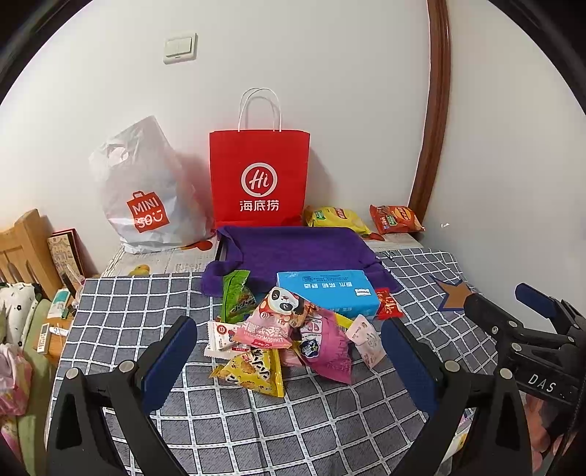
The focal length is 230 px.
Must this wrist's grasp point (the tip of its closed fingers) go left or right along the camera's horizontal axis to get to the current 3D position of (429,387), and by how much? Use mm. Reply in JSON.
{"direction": "right", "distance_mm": 50}

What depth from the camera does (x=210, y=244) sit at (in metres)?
0.542

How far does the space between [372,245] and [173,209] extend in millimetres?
514

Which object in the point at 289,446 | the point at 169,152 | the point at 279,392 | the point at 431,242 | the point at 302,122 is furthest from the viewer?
the point at 431,242

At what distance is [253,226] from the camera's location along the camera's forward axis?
560 mm

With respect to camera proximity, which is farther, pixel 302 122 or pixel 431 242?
pixel 431 242

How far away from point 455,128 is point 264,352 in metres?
0.821

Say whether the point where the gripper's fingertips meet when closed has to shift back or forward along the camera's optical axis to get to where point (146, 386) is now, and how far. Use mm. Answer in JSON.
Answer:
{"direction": "back", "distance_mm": 74}

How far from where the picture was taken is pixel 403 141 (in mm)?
617

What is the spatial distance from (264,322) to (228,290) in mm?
101

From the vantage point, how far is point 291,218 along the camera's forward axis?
1.864 feet

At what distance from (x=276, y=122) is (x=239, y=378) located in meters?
0.579

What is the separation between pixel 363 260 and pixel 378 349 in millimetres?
234

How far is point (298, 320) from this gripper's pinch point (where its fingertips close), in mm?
137

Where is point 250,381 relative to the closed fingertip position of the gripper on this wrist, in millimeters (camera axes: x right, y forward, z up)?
(-43, 92, -108)

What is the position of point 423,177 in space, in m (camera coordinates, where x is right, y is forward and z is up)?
(0.485, 0.670, 0.277)

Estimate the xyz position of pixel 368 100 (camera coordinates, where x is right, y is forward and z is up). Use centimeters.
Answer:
(23.8, 52.3, 45.7)

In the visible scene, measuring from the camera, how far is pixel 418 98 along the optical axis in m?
0.528

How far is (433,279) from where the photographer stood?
0.465 m

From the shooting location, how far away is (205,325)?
0.326m

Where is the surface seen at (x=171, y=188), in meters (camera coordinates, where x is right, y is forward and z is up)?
(-0.251, 0.423, 0.142)

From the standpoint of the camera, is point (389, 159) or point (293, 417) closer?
point (293, 417)

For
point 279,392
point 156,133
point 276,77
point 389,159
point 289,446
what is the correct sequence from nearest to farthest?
point 289,446 → point 279,392 → point 156,133 → point 276,77 → point 389,159

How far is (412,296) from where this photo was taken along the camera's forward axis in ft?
1.340

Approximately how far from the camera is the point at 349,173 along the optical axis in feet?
2.155

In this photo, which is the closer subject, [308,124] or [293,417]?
[293,417]

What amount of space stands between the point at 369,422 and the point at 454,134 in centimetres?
80.6
